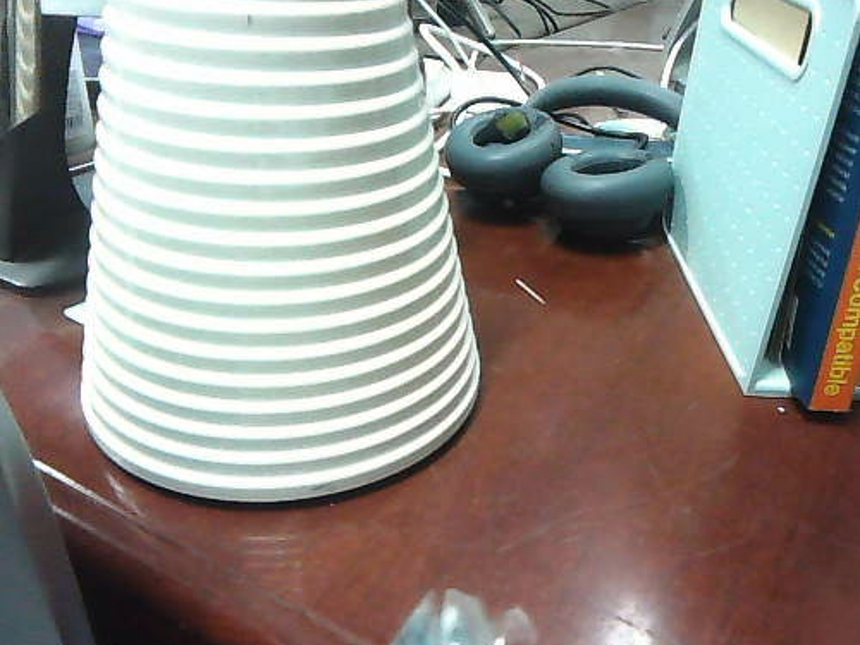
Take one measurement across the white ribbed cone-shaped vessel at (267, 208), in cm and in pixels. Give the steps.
True span ≈ 12.4 cm
Edges: (92, 208), (448, 208)
Apparent span = 448 - 92 = 356 px
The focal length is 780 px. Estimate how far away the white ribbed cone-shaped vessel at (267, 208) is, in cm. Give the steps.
Depth = focal length * true span / apparent span = 780 * 12.4 / 356 = 27.2 cm
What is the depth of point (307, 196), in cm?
24.9
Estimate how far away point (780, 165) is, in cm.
35.3
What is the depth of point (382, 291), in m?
0.273
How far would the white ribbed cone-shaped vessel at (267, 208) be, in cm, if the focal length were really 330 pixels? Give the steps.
Depth = focal length * true span / apparent span = 330 * 12.4 / 356 = 11.5 cm
